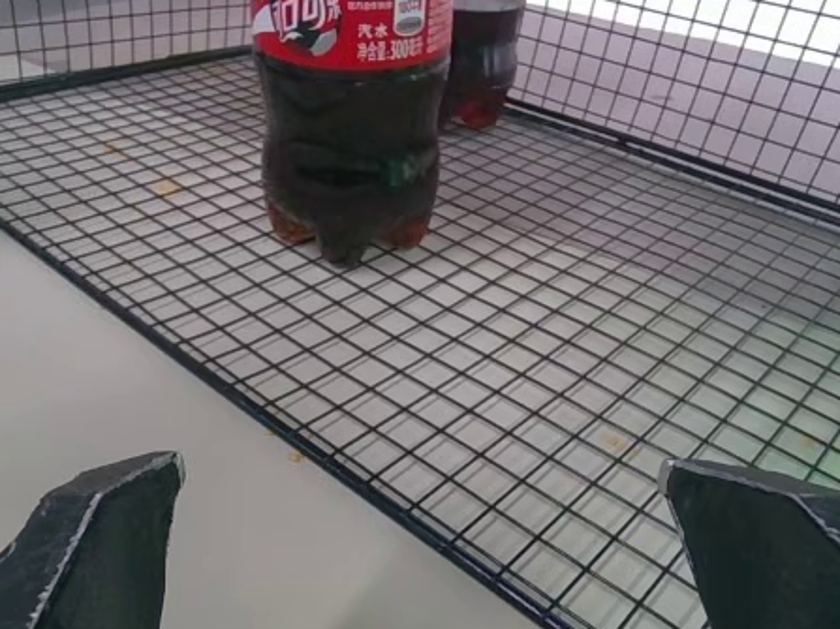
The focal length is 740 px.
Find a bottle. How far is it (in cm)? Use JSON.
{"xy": [348, 19], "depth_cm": 20.9}
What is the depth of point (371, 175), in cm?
23.8
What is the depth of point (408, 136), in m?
0.234
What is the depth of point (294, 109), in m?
0.228
